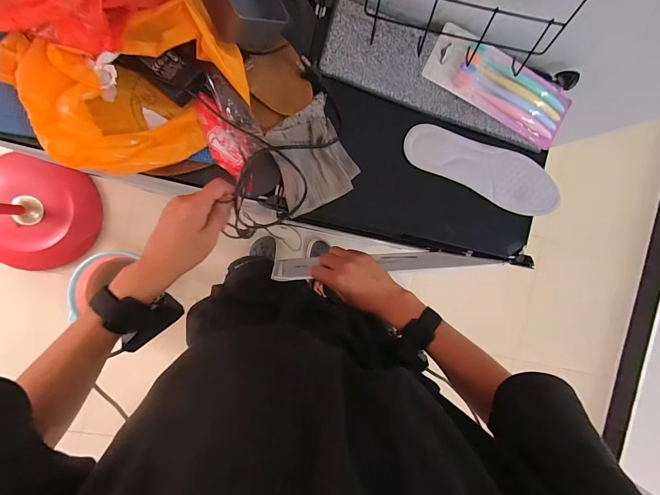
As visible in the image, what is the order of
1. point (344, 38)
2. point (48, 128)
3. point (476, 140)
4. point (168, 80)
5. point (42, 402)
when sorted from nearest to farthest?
point (42, 402)
point (48, 128)
point (168, 80)
point (344, 38)
point (476, 140)

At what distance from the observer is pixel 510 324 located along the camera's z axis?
1744 millimetres

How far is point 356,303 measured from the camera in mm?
462

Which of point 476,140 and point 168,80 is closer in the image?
point 168,80

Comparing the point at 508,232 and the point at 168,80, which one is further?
the point at 508,232

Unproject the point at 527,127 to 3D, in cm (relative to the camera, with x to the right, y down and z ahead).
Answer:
(31.6, -19.3, 53.3)

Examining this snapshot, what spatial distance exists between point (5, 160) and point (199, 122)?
4.146 ft

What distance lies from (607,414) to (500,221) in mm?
2101

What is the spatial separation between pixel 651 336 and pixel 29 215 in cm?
293.4

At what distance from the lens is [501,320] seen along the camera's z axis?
68.83 inches

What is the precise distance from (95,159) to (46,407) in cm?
26.4

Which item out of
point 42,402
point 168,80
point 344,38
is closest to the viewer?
point 42,402

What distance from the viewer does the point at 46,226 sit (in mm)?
1228

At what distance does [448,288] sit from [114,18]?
5.802 ft

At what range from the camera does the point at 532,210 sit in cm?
53.2

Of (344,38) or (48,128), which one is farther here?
(344,38)

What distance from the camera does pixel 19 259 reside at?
121.1 centimetres

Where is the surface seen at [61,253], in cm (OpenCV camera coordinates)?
(-100.1, 2.4, 124.1)

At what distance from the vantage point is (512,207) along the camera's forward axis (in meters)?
0.531

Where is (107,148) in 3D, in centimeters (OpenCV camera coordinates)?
(-26.7, -11.8, 39.9)

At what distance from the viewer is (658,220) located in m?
1.931

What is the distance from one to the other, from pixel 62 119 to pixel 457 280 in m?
1.761

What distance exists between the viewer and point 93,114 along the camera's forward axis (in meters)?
0.426
